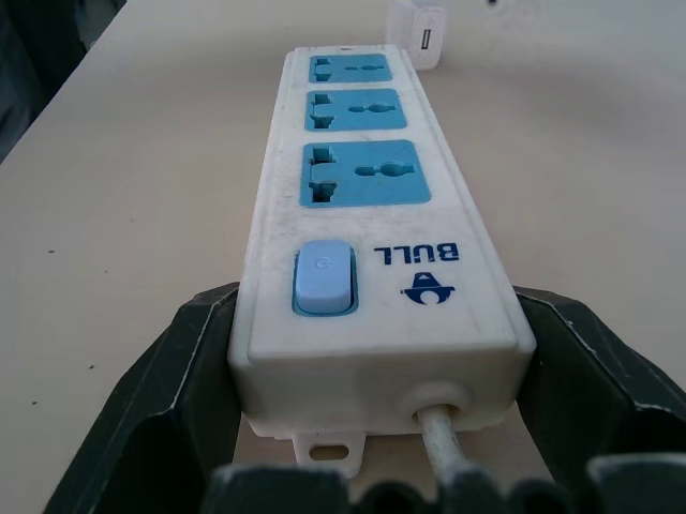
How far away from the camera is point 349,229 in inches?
3.67

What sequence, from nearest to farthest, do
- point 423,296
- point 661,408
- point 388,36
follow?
point 661,408
point 423,296
point 388,36

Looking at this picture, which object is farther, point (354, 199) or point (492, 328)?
point (354, 199)

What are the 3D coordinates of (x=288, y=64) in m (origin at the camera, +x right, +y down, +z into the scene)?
(-0.020, -0.080, 0.176)

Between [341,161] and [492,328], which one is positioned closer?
[492,328]

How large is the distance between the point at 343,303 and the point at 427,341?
1.6 centimetres

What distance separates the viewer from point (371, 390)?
0.076 metres

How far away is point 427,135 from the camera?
0.126 meters

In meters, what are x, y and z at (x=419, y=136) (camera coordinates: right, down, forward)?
(0.024, -0.036, 0.126)

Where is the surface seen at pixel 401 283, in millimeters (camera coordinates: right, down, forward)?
(12, 5, 81)

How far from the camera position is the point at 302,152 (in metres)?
0.120

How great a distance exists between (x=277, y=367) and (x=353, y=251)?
29 mm

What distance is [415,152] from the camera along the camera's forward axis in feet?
0.387

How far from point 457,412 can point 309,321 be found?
0.112ft

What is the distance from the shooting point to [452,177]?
0.357 feet

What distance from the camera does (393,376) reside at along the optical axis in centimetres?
7.4

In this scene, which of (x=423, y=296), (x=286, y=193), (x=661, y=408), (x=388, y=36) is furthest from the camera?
(x=388, y=36)

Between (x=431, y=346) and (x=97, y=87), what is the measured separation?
0.254 m

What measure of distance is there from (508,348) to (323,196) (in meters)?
0.061

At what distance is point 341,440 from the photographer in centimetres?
8.9

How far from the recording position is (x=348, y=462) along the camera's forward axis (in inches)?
3.71

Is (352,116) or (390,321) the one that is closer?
(390,321)

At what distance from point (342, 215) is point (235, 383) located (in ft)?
0.143
